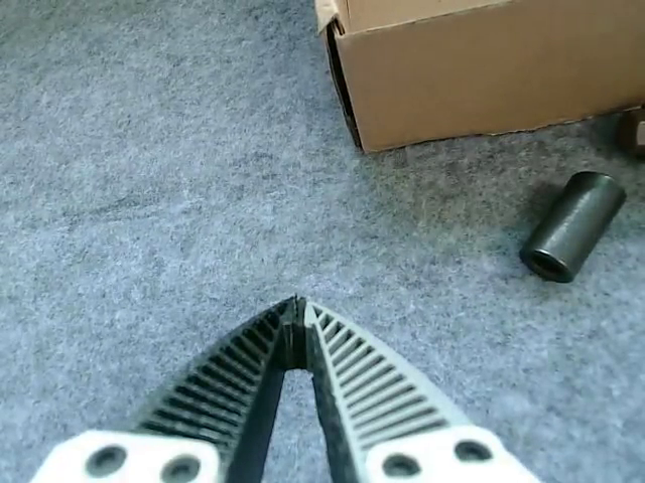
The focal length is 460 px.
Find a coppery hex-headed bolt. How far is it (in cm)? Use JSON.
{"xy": [630, 131], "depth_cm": 16.9}
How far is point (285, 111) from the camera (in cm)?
19.8
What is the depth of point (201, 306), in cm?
17.8
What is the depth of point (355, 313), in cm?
16.6
